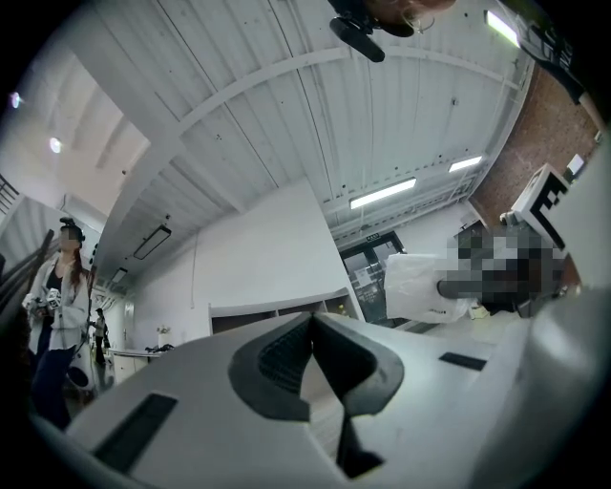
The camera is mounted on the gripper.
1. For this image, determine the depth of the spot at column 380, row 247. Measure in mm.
About 3745 millimetres.
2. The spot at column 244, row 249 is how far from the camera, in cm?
About 162.4 centimetres.
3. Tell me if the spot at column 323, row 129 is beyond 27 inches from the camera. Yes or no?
Yes.
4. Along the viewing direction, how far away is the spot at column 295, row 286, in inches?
About 49.9 inches.
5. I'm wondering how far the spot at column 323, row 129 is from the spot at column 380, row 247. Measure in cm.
About 331.0 centimetres.
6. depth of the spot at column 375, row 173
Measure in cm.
About 211.3 centimetres.
